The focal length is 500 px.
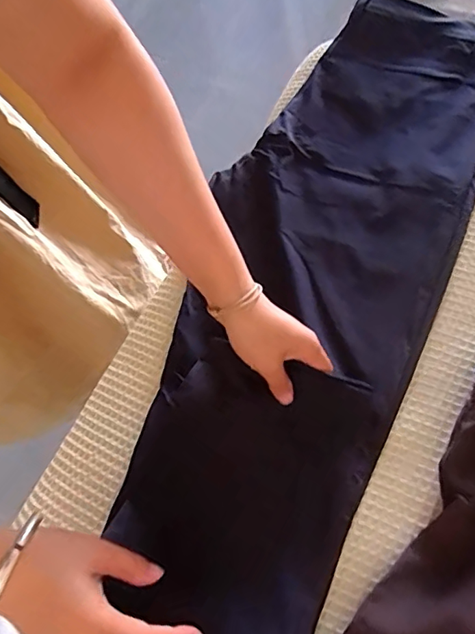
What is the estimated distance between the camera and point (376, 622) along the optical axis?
13.95 inches

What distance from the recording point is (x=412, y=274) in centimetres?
47.0

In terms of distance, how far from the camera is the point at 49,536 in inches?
13.80

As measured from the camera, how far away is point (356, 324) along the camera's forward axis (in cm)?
46.1

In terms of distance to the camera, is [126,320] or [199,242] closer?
[199,242]

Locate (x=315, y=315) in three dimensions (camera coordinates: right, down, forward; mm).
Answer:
(77, -1, 475)

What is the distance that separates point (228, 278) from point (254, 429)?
0.136 meters

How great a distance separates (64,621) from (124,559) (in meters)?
0.051

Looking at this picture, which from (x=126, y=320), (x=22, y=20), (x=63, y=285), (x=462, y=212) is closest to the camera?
(x=22, y=20)

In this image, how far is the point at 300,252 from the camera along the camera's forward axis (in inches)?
19.96

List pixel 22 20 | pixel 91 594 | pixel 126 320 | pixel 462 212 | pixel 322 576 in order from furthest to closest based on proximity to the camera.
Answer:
pixel 126 320 > pixel 462 212 > pixel 322 576 > pixel 91 594 > pixel 22 20

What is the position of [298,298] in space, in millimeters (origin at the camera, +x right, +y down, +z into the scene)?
(62, -19, 489)

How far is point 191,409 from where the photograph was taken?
0.460 metres

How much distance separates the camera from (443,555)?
362mm

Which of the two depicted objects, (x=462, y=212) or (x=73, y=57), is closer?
(x=73, y=57)

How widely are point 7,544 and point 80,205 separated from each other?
391mm

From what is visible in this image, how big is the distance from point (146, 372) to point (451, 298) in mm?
432

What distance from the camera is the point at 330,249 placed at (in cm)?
50.2

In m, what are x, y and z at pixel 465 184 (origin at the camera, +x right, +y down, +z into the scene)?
(0.238, -0.139, 0.495)

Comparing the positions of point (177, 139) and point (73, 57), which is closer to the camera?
point (73, 57)

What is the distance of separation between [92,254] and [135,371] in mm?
174

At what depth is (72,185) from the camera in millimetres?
592

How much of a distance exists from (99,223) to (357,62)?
0.377 m
